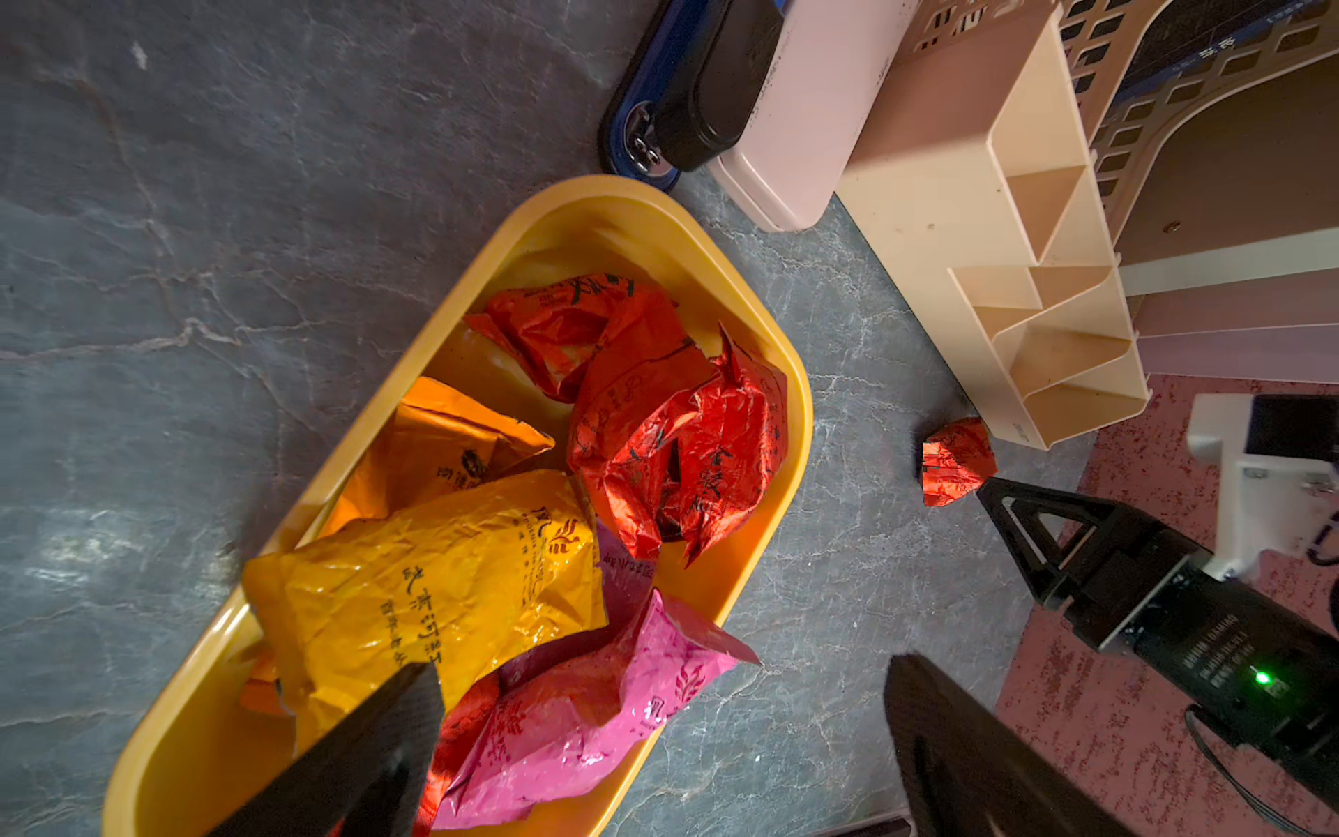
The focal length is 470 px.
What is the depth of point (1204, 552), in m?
0.224
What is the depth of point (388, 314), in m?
0.179
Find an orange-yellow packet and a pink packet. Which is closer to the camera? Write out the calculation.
Orange-yellow packet: pixel (457, 582), depth ≈ 13.6 cm
Pink packet: pixel (565, 727), depth ≈ 16.0 cm
Compare the depths: 13.6 < 16.0
Closer: orange-yellow packet
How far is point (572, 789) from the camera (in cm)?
16.8
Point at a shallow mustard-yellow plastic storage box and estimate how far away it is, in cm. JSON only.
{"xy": [206, 751], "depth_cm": 15.4}
